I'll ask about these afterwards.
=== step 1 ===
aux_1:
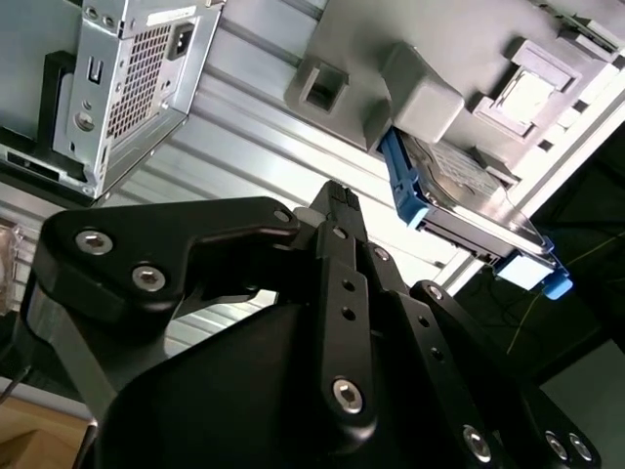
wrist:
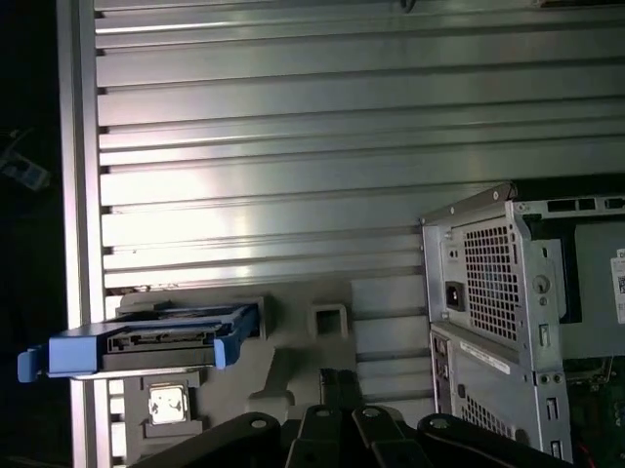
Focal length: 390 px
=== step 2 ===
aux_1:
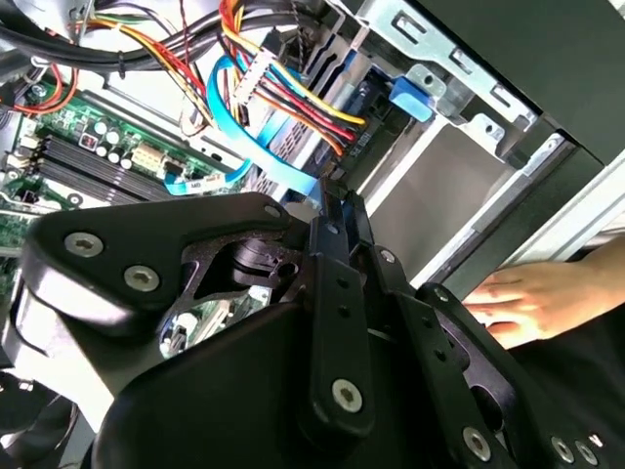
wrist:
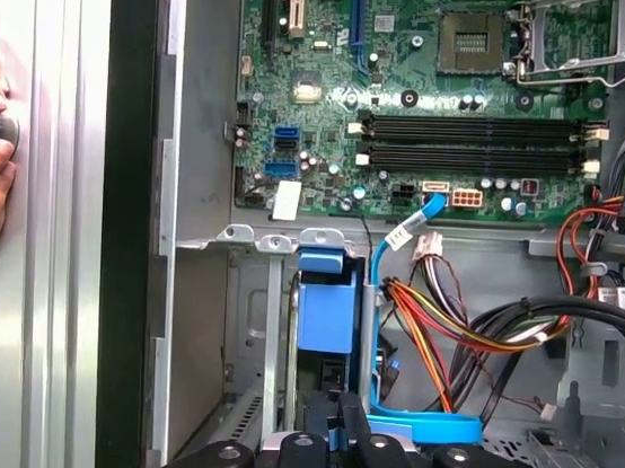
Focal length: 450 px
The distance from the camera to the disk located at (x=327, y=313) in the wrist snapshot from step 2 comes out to 17 cm.
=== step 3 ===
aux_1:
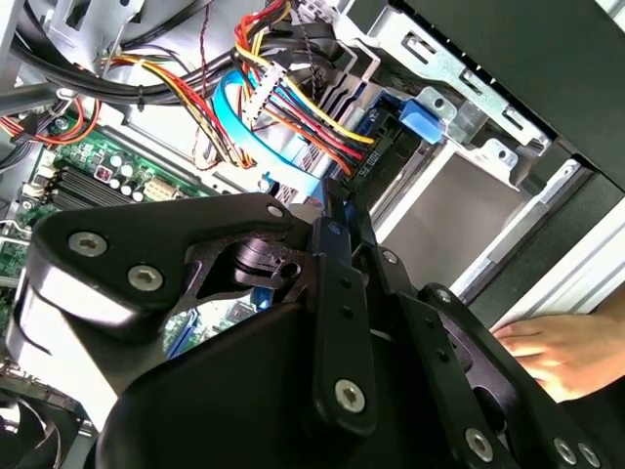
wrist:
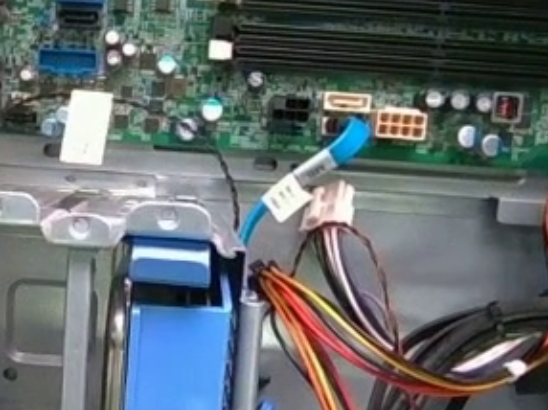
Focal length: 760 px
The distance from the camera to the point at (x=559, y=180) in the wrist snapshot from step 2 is 30 cm.
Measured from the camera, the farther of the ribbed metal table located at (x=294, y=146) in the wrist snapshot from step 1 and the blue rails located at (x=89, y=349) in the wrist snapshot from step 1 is the ribbed metal table.
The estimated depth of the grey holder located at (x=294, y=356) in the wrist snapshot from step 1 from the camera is 36 cm.
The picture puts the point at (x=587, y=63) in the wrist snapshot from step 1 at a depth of 39 cm.
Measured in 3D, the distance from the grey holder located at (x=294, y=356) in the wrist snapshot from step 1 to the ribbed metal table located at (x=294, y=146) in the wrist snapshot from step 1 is 20 cm.
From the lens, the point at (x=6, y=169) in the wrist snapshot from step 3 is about 30 cm away.
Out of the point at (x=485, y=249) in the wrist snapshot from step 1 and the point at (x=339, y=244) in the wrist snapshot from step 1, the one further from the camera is the point at (x=339, y=244) in the wrist snapshot from step 1.
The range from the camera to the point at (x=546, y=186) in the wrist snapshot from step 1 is 21 cm.
